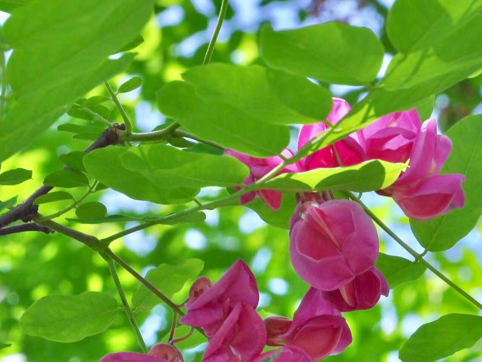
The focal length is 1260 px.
Input: Find the real distance, not the image one, between the pink flower cluster at (x=381, y=146) and the small green leaflet at (x=262, y=92). Measure in centimeters.
Output: 3.8 centimetres.
Input: Compute the depth of the small green leaflet at (x=262, y=92) in camera coordinates. Measure in centimeters.
Output: 27.4 centimetres.
